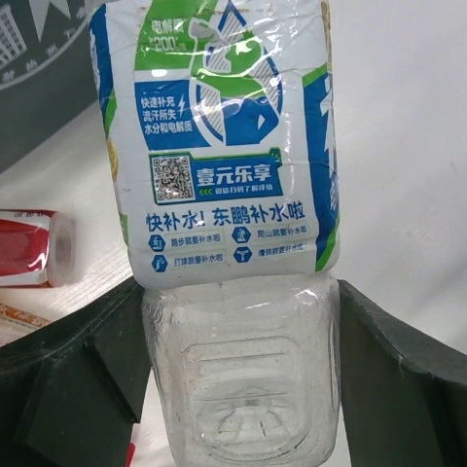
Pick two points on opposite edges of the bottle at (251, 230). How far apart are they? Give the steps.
Real size ~ 5.5 cm
Edge pixels: (124, 237), (337, 226)
Size in the image = sqrt((337 - 124)**2 + (237 - 226)**2) = 213 px
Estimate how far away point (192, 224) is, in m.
0.11
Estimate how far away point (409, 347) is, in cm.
8.4
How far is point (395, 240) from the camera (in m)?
0.45
